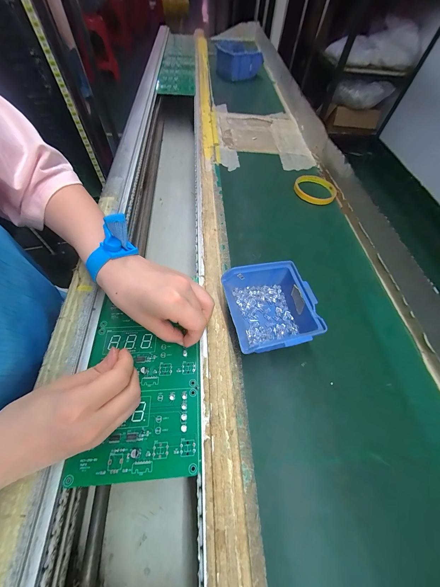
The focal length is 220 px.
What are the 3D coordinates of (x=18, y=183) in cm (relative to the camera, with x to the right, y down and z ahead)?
(-22.2, -12.1, 24.3)

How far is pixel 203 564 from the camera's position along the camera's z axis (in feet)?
0.590

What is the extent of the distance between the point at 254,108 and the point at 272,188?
1.397 feet

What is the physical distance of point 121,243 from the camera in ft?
0.757

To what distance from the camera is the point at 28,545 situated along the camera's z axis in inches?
6.81

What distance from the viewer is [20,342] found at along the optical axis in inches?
9.28

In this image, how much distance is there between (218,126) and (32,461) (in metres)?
0.734

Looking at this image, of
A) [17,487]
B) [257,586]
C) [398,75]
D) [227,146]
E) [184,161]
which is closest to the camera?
[257,586]

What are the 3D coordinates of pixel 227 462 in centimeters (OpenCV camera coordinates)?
(0.7, 15.8, 20.7)

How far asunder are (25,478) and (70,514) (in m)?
0.061

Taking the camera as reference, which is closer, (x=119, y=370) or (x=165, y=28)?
(x=119, y=370)

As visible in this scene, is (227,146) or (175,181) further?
(175,181)

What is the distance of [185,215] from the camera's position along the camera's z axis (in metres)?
0.560

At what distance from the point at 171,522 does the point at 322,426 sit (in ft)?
0.723

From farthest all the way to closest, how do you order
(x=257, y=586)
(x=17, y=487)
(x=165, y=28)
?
(x=165, y=28) → (x=17, y=487) → (x=257, y=586)

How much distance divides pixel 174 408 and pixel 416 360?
0.979ft

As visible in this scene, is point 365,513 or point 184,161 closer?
point 365,513

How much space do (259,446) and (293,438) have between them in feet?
0.114

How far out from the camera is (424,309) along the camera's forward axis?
10.85 inches

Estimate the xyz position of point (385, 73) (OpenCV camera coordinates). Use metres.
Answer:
(1.272, -1.691, 1.700)

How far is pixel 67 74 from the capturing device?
551mm

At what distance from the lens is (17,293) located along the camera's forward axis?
0.240m

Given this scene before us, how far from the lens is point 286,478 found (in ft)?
0.671
